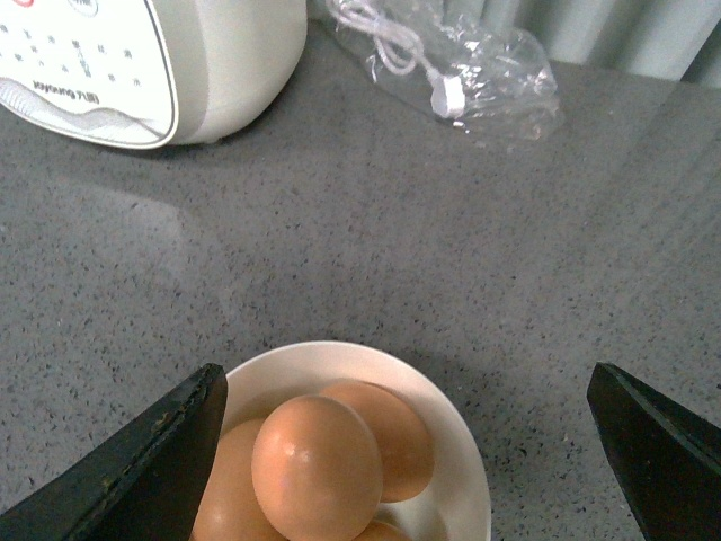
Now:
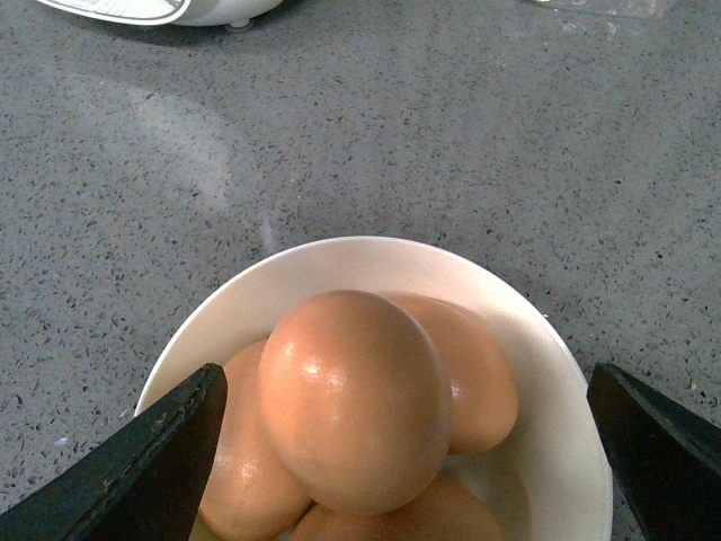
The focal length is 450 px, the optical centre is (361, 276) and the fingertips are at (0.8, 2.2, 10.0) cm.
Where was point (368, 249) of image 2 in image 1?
[324, 350]
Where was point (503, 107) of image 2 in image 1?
[426, 215]
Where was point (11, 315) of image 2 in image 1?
[20, 406]
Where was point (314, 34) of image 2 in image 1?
[274, 150]
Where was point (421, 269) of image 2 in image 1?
[363, 366]
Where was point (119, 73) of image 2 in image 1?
[106, 184]
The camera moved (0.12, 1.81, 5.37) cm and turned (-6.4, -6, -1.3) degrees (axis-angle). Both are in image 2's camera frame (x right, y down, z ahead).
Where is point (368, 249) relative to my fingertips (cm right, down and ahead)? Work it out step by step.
Same point in image 1: (324, 350)
Lens distortion: small
Corrected for the turn = (324, 350) rotated by (6.4, 6, 1.3) degrees = (370, 299)
Shift in y = 299 - 249 = 50 px
Pixels from centre = 299 - 276 = 23 px
Depth = (focal length * move down - pixels from centre * move ahead) / shift = (450 * 1.81 - 23 * 5.37) / 50 = (814.5 - 123.51) / 50 = 690.99 / 50 = 13.8 cm
Right of the camera = (x - centre x) * depth / focal length = (368 - 361) * 13.8 / 450 = 0.2 cm
Down from the camera = (y - centre y) * depth / focal length = (249 - 276) * 13.8 / 450 = -0.8 cm
From the fingertips = (right, down, depth) - fingertips = (0.2, -0.8, 13.8) - (0.8, 2.2, 10.0) = (-0.6, -3.0, 3.8) cm
Between the fingers? no
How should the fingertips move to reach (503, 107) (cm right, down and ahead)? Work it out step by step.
Same point in image 1: (426, 215)
Lens distortion: small
Corrected for the turn = (426, 215) rotated by (6.4, 6, 1.3) degrees = (479, 163)
Shift in y = 163 - 107 = 56 px
Pixels from centre = 163 - 276 = -113 px
Depth = (focal length * move down - pixels from centre * move ahead) / shift = (450 * 1.81 - (-113) * 5.37) / 56 = (814.5 - (-606.81)) / 56 = 1421.31 / 56 = 25.4 cm
Right of the camera = (x - centre x) * depth / focal length = (503 - 361) * 25.4 / 450 = 8.0 cm
Down from the camera = (y - centre y) * depth / focal length = (107 - 276) * 25.4 / 450 = -9.5 cm
From the fingertips = (right, down, depth) - fingertips = (8.0, -9.5, 25.4) - (0.8, 2.2, 10.0) = (7.2, -11.7, 15.4) cm
Between the fingers? no
